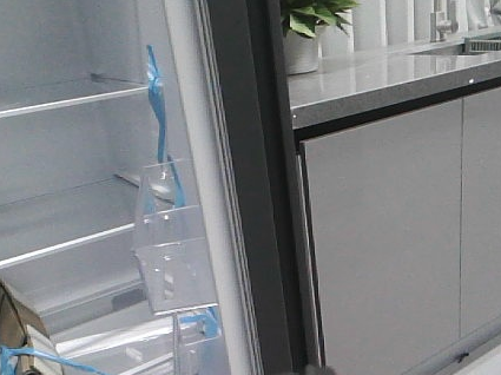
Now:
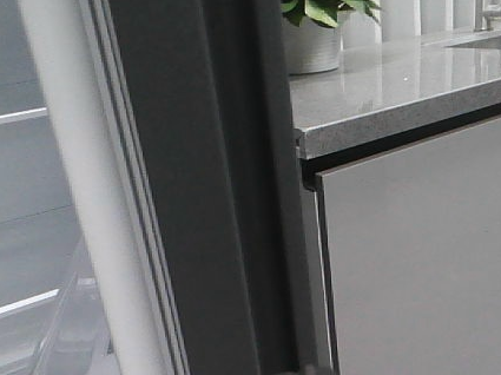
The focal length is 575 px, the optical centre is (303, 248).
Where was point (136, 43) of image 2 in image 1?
moved
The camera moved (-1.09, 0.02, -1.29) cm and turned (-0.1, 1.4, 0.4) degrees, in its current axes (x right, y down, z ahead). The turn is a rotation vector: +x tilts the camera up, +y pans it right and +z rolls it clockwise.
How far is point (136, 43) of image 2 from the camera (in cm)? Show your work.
In image 1: it moved, so can't triangulate
Depth ≈ 18.6 cm
